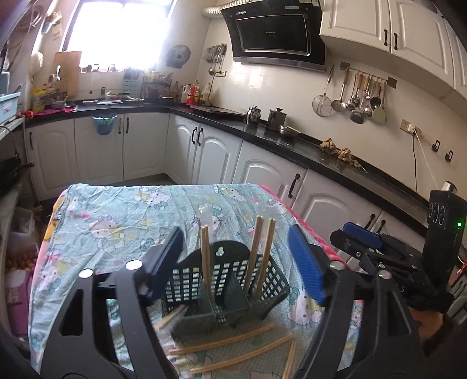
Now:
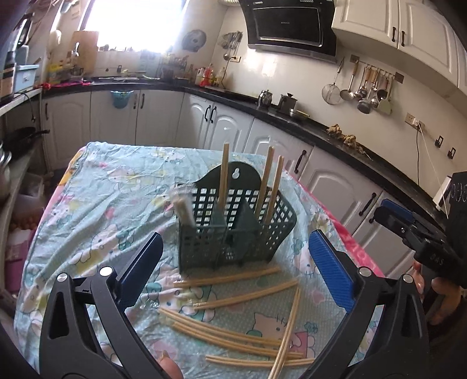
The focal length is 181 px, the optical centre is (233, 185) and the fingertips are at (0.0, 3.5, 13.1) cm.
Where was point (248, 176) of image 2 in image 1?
[234, 251]
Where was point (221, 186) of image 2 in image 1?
[205, 268]
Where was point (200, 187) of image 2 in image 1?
[182, 267]
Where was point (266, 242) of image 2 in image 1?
[258, 307]
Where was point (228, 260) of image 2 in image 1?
[220, 324]
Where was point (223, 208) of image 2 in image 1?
[209, 288]
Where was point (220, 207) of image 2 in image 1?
[206, 288]
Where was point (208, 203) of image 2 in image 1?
[193, 279]
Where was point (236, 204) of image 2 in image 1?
[224, 275]
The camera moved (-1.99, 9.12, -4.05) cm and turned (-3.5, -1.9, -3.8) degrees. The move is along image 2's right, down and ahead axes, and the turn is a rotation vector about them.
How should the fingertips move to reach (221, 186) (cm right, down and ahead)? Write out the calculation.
In image 1: (205, 268)
Lens distortion: too large to triangulate
Estimated depth ~ 26.1 cm
Right of the camera = (x - centre x) * depth / focal length = (221 - 233) * 26.1 / 181 = -1.7 cm
Down from the camera = (y - centre y) * depth / focal length = (186 - 185) * 26.1 / 181 = 0.1 cm
From the fingertips = (right, down, depth) - fingertips = (-1.7, 0.1, 26.1) - (0.0, 3.5, 13.1) = (-1.7, -3.4, 13.0) cm
Would the fingertips close on that exact spot? no
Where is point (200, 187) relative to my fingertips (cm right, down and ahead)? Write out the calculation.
In image 1: (182, 267)
Lens distortion: too large to triangulate
Estimated depth ~ 26.7 cm
Right of the camera = (x - centre x) * depth / focal length = (200 - 233) * 26.7 / 181 = -4.9 cm
Down from the camera = (y - centre y) * depth / focal length = (187 - 185) * 26.7 / 181 = 0.3 cm
From the fingertips = (right, down, depth) - fingertips = (-4.9, 0.3, 26.7) - (0.0, 3.5, 13.1) = (-4.9, -3.2, 13.6) cm
Would the fingertips close on that exact spot? no
